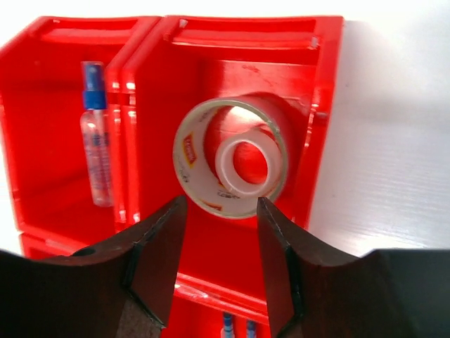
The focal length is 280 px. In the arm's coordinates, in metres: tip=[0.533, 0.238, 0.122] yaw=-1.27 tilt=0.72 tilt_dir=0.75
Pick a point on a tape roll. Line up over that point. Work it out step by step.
Tape roll: pixel (226, 196)
Spot straight below the gripper: (261, 168)
Error right in the image ≈ -0.022 m
Error up in the image ≈ -0.019 m
Image right, in the arm's axes = (cos(yaw), sin(yaw)) = (cos(-1.27), sin(-1.27)) = (0.296, -0.955)
Image up, in the arm's axes = (-sin(yaw), cos(yaw)) = (0.955, 0.296)
Move = error right × image right + error up × image up = -0.022 × (0.296, -0.955) + (-0.019) × (0.955, 0.296) = (-0.025, 0.015) m
New position = tip + move = (0.533, 0.238) + (-0.025, 0.015) = (0.508, 0.253) m
Distance to move = √((-0.025)² + 0.015²) = 0.029 m
Lined up before the move (within 0.02 m)? 0.029 ≥ 0.02, so no
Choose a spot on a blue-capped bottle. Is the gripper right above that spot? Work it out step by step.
Blue-capped bottle: pixel (94, 126)
Spot straight below the gripper: (261, 168)
Error right in the image ≈ -0.147 m
Error up in the image ≈ 0.032 m
Image right, in the arm's axes = (cos(yaw), sin(yaw)) = (cos(-1.27), sin(-1.27)) = (0.296, -0.955)
Image up, in the arm's axes = (-sin(yaw), cos(yaw)) = (0.955, 0.296)
Move = error right × image right + error up × image up = -0.147 × (0.296, -0.955) + 0.032 × (0.955, 0.296) = (-0.013, 0.150) m
New position = tip + move = (0.533, 0.238) + (-0.013, 0.150) = (0.520, 0.388) m
Distance to move = √((-0.013)² + 0.150²) = 0.151 m
Lined up (within 0.02 m)? 0.151 ≥ 0.02, so no
